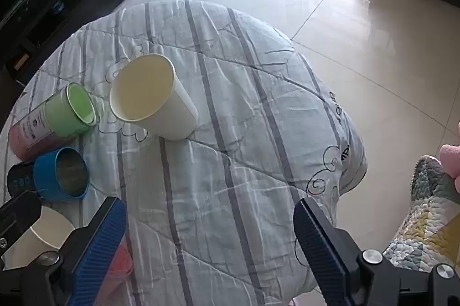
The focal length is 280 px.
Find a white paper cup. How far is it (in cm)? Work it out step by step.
Position in the image: (148, 96)
Endpoints: (119, 119), (182, 86)
Size in the image = √((182 - 119)² + (119 - 86)²) = 71 px
True size ≈ 6.6 cm
Distance = focal length · true size / size in the image = 280 · 6.6 / 71 = 26.0 cm
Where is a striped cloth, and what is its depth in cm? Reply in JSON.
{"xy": [209, 201], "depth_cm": 28.0}
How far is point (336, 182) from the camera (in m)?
0.269
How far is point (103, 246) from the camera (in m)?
0.093
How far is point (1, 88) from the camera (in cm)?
159.8
